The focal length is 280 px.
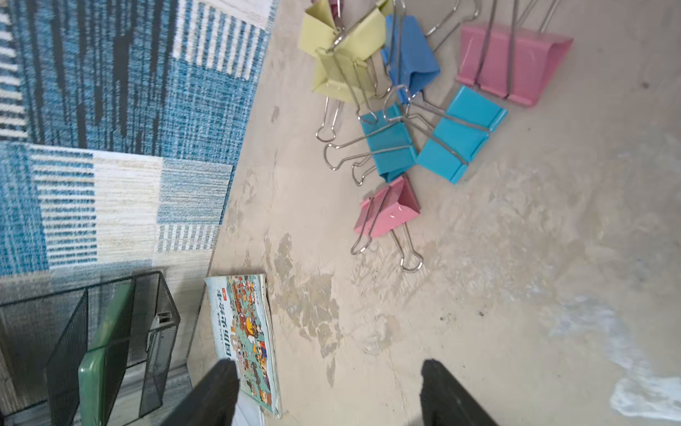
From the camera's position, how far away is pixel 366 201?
0.835 feet

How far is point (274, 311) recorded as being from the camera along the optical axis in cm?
39.5

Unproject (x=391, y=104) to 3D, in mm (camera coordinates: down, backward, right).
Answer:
(-87, -244, 43)

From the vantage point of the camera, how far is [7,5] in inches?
10.39

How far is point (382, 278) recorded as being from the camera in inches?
9.97

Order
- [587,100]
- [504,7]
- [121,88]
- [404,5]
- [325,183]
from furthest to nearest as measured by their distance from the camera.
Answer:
[121,88] → [325,183] → [404,5] → [504,7] → [587,100]

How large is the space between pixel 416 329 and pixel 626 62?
195mm

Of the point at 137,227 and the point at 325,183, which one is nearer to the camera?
the point at 325,183

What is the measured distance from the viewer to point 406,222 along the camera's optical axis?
23.4cm

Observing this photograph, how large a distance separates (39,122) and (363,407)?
1.596 ft

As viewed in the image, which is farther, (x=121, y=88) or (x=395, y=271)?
(x=121, y=88)

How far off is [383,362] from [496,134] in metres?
0.197

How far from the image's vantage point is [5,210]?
14.05 inches

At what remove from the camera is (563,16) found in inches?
6.32

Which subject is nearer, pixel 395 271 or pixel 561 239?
pixel 561 239

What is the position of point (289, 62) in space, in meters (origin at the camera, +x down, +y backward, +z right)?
(-0.174, -0.347, -0.064)

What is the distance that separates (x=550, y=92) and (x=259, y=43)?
14.89 inches

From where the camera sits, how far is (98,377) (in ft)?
1.380

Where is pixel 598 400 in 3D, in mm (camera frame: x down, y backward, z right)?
(92, -151, 136)

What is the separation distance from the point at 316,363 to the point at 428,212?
0.724 feet

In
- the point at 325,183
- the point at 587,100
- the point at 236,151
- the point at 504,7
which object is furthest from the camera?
the point at 236,151

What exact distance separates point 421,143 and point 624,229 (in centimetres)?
12.5

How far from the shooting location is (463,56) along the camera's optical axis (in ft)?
0.605
